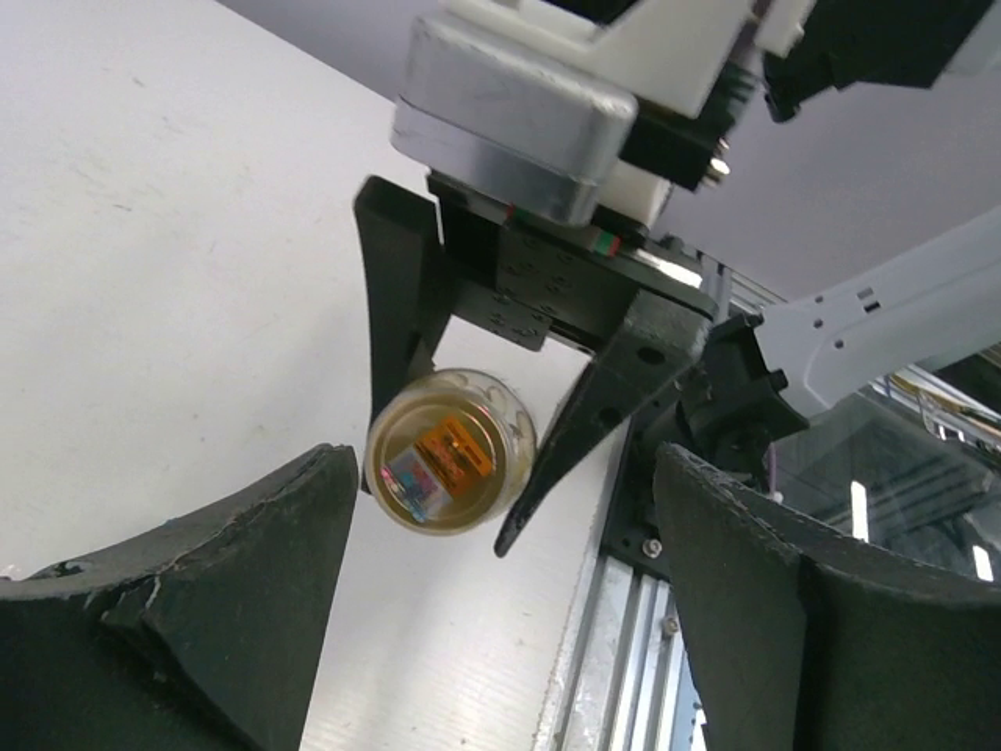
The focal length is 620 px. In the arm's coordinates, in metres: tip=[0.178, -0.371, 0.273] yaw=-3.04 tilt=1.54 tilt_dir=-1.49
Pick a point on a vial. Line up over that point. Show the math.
Vial: at (449, 452)
Spot straight below the gripper: (480, 483)
Gap right in the image: about -0.009 m
Gap up in the image: about 0.006 m
Image right, in the arm's axes = (cos(yaw), sin(yaw)) = (cos(-3.04), sin(-3.04)) = (-0.995, -0.101)
Image up, in the arm's axes = (-sin(yaw), cos(yaw)) = (0.101, -0.995)
Move = gap right * image right + gap up * image up = -0.009 * (-0.995, -0.101) + 0.006 * (0.101, -0.995) = (0.010, -0.005) m
Target = tip + move = (0.178, -0.371) + (0.010, -0.005) = (0.188, -0.376) m
Length of the move = sqrt(0.010^2 + (-0.005)^2) = 0.011 m
Lined up before moving (within 0.02 m)? 0.011 < 0.02, so yes
